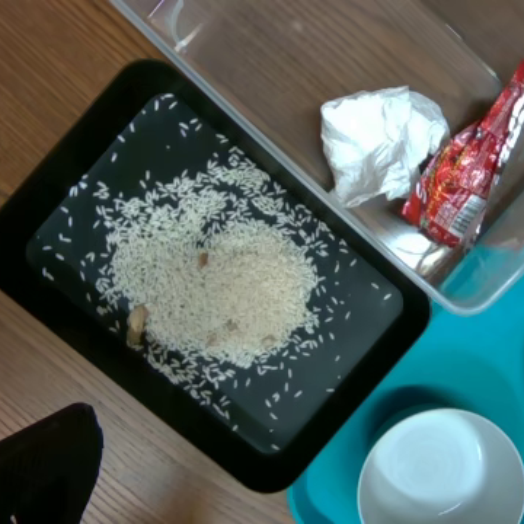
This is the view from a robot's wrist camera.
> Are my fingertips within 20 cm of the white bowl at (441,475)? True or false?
false
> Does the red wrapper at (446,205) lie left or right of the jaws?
right
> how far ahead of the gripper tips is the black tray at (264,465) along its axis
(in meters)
0.185 m
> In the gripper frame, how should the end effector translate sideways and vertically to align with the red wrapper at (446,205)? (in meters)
0.085 m to the right, then 0.042 m down
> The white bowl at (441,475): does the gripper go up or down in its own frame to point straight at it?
down
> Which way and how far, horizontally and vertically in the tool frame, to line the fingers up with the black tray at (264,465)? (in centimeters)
4.9 cm to the left, then 22.4 cm down
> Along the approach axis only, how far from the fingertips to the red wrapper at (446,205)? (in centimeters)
25.8 cm
